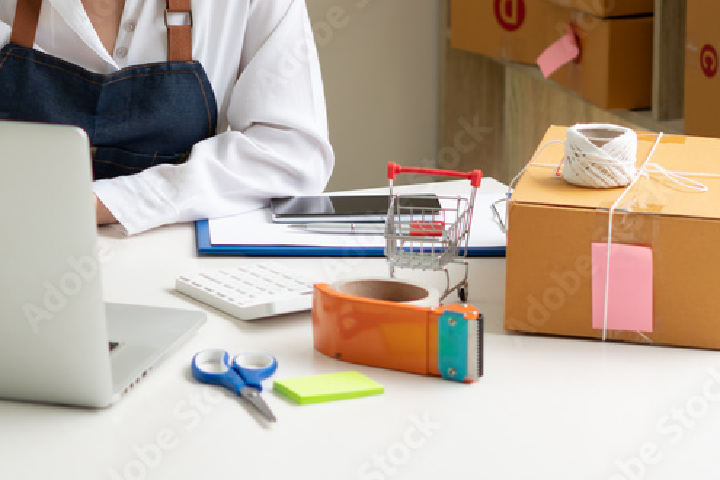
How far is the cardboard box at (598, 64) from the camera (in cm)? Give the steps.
Edge pixels: (544, 36), (653, 36)
Physical size across the view ~ 13.2 cm
Size in the image = 653 - 544 = 109 px
Focal length ~ 3690 px
Depth = focal length * physical size / size in the image = 3690 * 13.2 / 109 = 446.9 cm
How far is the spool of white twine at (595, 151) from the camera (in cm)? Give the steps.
Edge pixels: (562, 159), (636, 159)
Physical size across the view ~ 6.6 cm
Size in the image = 636 - 562 = 74 px
Depth = focal length * physical size / size in the image = 3690 * 6.6 / 74 = 329.1 cm
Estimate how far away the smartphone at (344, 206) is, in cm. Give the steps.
Edge pixels: (269, 208), (440, 208)
Physical size across the view ~ 16.6 cm
Size in the image = 440 - 269 = 171 px
Depth = focal length * physical size / size in the image = 3690 * 16.6 / 171 = 358.2 cm
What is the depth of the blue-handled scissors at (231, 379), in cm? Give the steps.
Edge pixels: (190, 366), (275, 418)
Physical size across the view ~ 8.5 cm
Size in the image = sqrt((275 - 190)**2 + (418 - 366)**2) = 100 px
Depth = focal length * physical size / size in the image = 3690 * 8.5 / 100 = 313.6 cm
